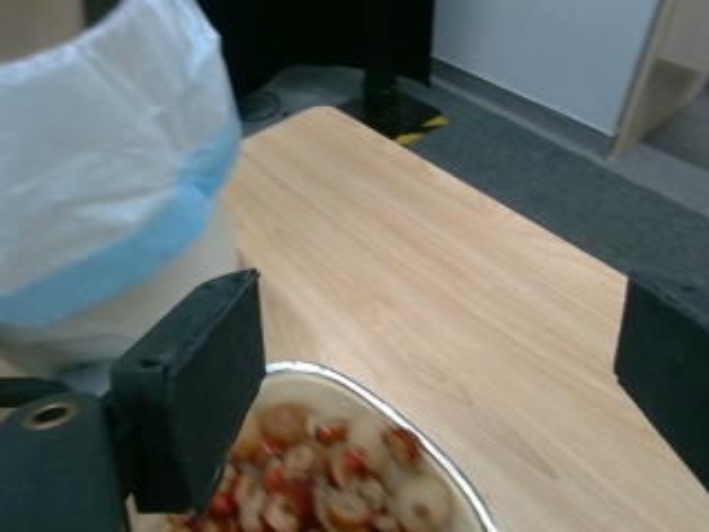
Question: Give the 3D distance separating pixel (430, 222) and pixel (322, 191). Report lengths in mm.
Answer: 123 millimeters

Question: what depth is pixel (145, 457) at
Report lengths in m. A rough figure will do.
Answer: 0.07 meters

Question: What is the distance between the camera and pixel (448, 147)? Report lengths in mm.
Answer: 1570 millimeters

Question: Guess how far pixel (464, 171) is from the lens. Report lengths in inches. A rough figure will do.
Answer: 58 inches

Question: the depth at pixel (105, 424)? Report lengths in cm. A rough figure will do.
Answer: 6 centimeters

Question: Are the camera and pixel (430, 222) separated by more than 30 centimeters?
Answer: yep

